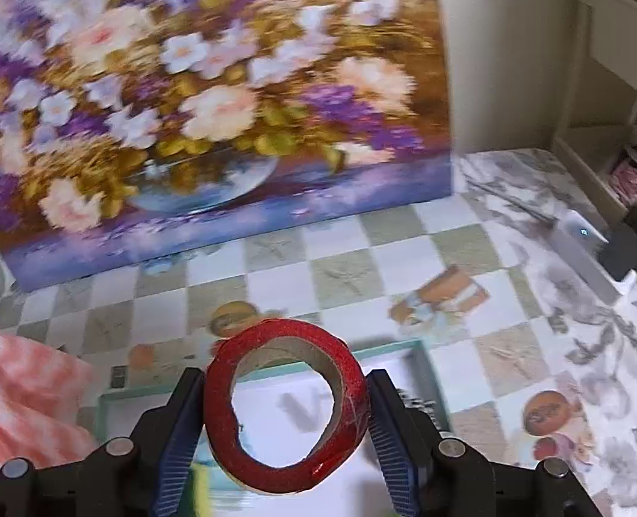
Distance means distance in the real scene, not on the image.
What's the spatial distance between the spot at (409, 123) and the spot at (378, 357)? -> 0.239 m.
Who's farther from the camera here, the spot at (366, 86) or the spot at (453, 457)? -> The spot at (366, 86).
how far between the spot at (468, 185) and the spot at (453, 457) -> 0.417 m.
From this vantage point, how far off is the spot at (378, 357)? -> 0.299 m.
